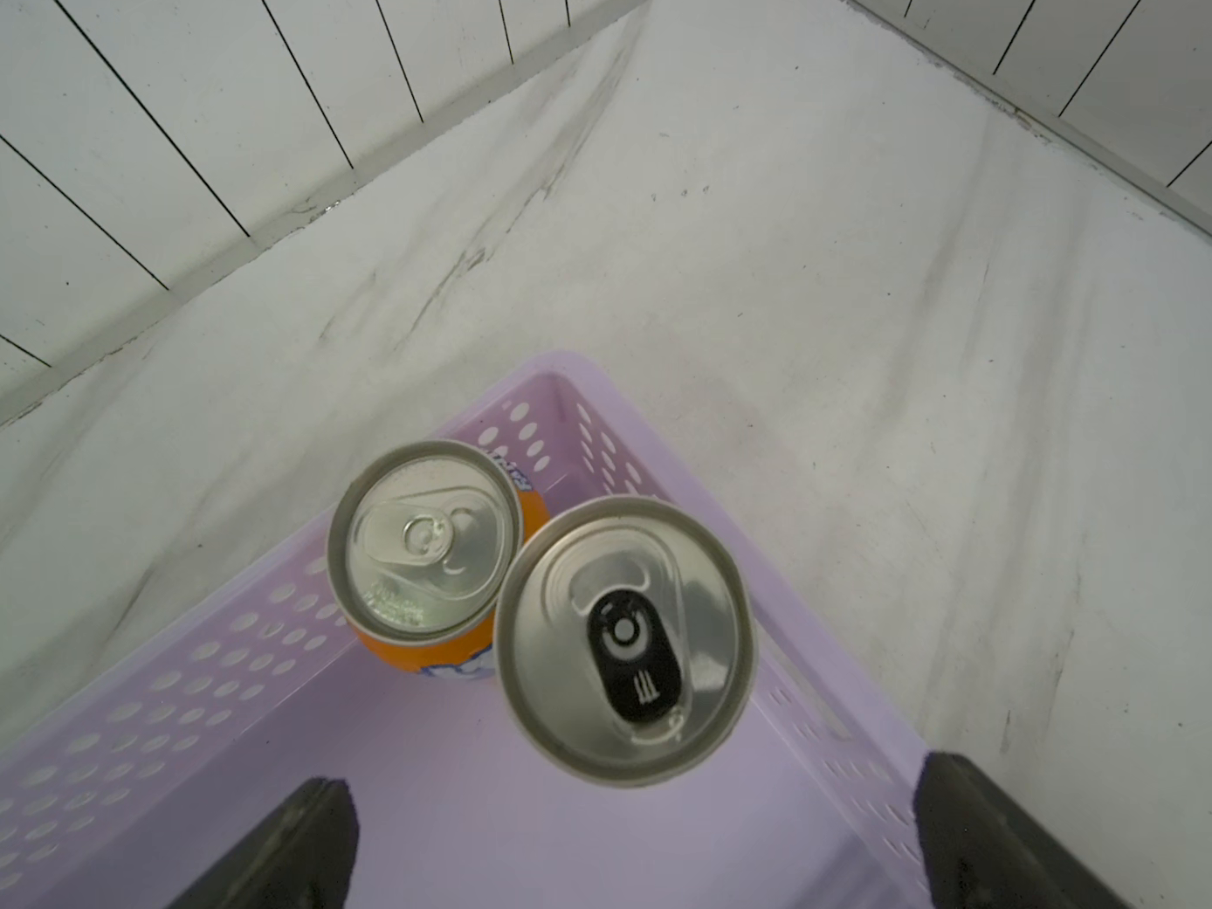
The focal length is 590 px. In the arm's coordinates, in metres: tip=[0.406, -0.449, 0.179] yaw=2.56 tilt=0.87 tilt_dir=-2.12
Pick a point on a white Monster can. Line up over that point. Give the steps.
White Monster can: at (628, 636)
Where the gripper would land: (602, 789)
Error right in the image ≈ 0.005 m
Error up in the image ≈ 0.025 m
Image right, in the arm's axes = (cos(yaw), sin(yaw)) = (cos(2.56), sin(2.56)) = (-0.836, 0.549)
Image up, in the arm's axes = (-sin(yaw), cos(yaw)) = (-0.549, -0.836)
Move = error right × image right + error up × image up = 0.005 × (-0.836, 0.549) + 0.025 × (-0.549, -0.836) = (-0.018, -0.018) m
Target = tip + move = (0.406, -0.449) + (-0.018, -0.018) = (0.388, -0.467) m
Length of the move = √((-0.018)² + (-0.018)²) = 0.025 m
Lined up before the move (within 0.02 m)? 0.025 ≥ 0.02, so no
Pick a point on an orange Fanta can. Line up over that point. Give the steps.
Orange Fanta can: at (423, 541)
Where the gripper would land: (602, 789)
Error right in the image ≈ -0.048 m
Error up in the image ≈ 0.052 m
Image right, in the arm's axes = (cos(yaw), sin(yaw)) = (cos(2.56), sin(2.56)) = (-0.836, 0.549)
Image up, in the arm's axes = (-sin(yaw), cos(yaw)) = (-0.549, -0.836)
Move = error right × image right + error up × image up = -0.048 × (-0.836, 0.549) + 0.052 × (-0.549, -0.836) = (0.012, -0.070) m
Target = tip + move = (0.406, -0.449) + (0.012, -0.070) = (0.418, -0.519) m
Length of the move = √(0.012² + (-0.070)²) = 0.071 m
Lined up before the move (within 0.02 m)? 0.071 ≥ 0.02, so no
